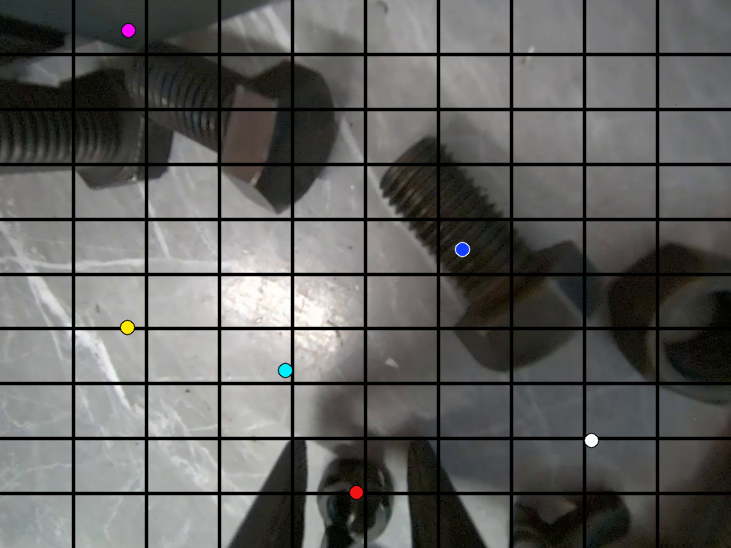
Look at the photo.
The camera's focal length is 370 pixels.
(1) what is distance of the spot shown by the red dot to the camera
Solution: 0.099 m
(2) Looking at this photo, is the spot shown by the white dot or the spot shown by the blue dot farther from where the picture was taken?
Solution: The spot shown by the white dot
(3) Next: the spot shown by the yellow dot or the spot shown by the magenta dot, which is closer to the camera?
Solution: The spot shown by the magenta dot
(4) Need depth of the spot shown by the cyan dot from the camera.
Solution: 0.102 m
